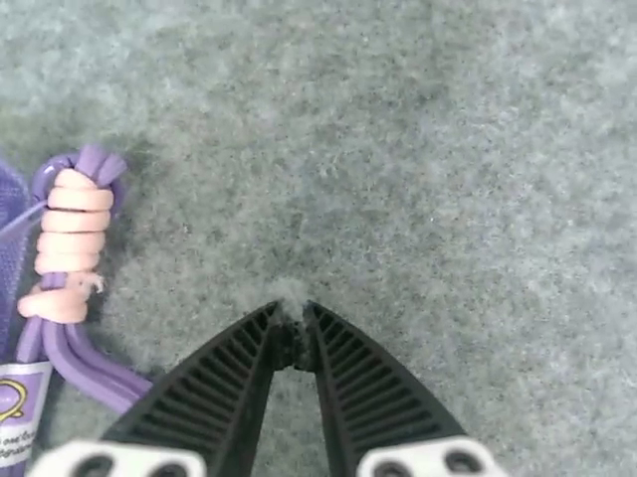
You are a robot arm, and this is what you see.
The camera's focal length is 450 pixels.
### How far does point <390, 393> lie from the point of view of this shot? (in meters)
About 0.094 meters.

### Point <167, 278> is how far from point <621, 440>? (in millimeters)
That's roughly 143 millimeters.

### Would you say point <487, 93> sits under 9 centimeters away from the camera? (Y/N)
N.

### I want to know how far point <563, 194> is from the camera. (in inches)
Around 5.5 inches.

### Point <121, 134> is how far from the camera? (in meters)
Estimated at 0.146 meters.

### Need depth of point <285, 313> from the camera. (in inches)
It's 5.4 inches away.

